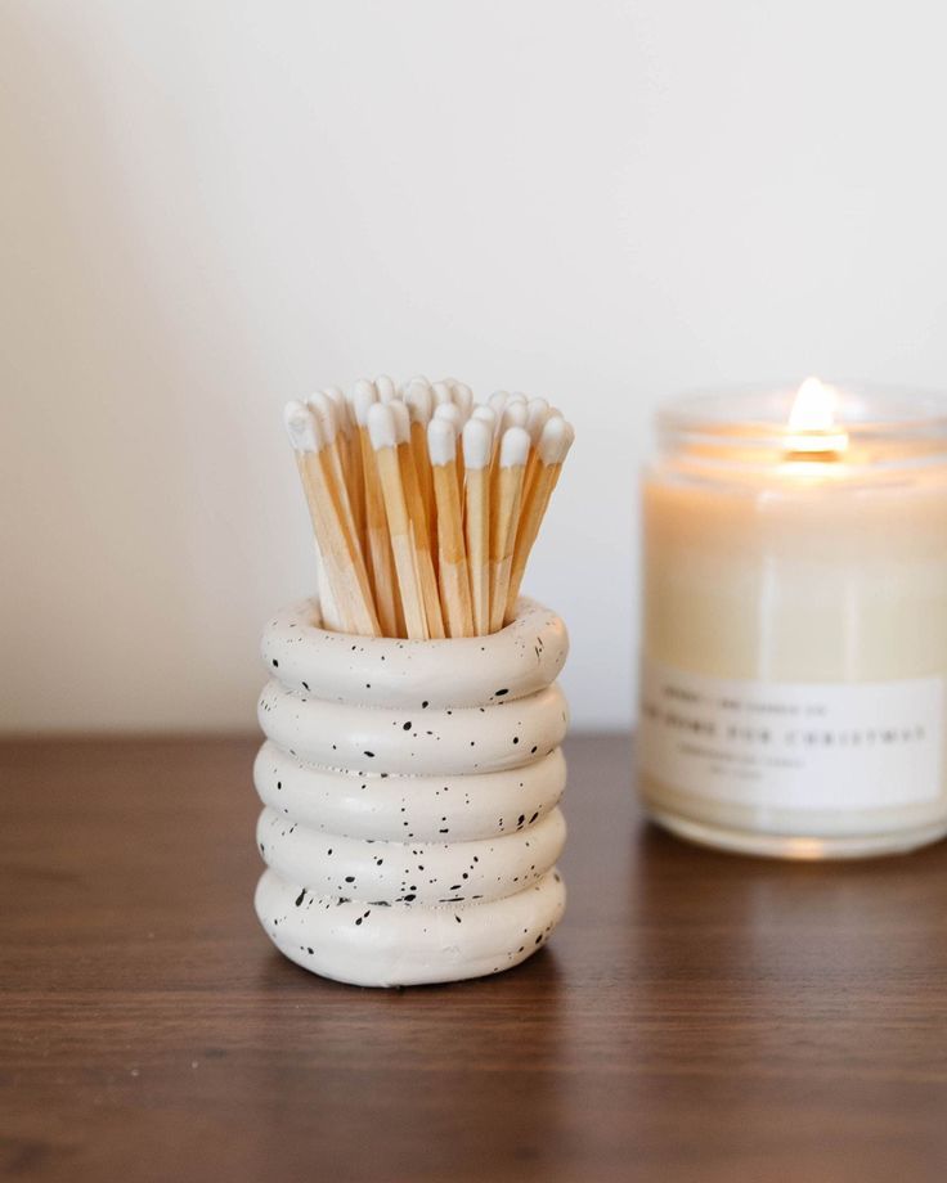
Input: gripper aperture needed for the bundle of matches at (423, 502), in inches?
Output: 1.7 in
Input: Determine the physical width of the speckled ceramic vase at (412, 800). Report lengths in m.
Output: 0.050 m
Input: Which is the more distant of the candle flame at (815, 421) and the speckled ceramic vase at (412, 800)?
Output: the candle flame
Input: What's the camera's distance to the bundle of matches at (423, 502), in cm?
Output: 35.8 cm
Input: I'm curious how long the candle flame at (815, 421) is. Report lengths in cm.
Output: 1.5 cm
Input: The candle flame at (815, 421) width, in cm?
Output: 0.9 cm
